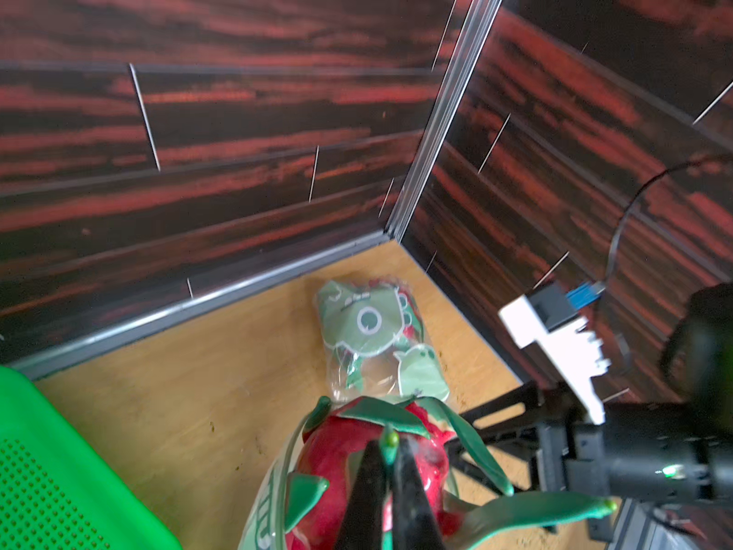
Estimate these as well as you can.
Operator: For this image, determine the depth of point x=44, y=277. (Unit: cm) A rough figure will do.
Robot: Depth: 39 cm.
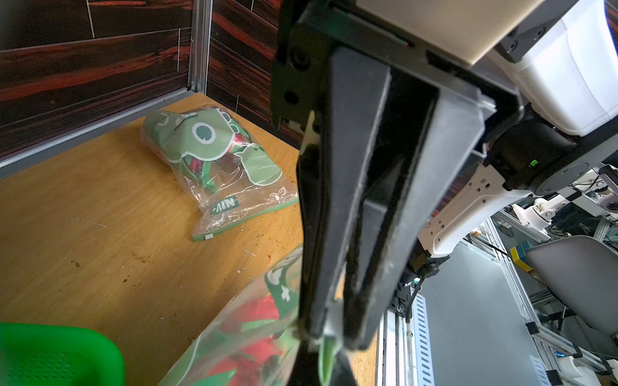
Operator: For this image, determine the depth of point x=211, y=23. (Unit: cm) A rough figure will do.
Robot: Depth: 61 cm.
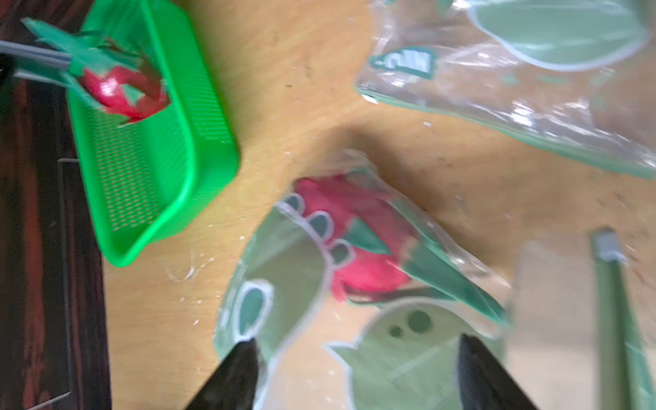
Operator: For this image, determine the depth of point x=507, y=74. (Unit: cm) A rough figure will do.
Robot: Depth: 25 cm.
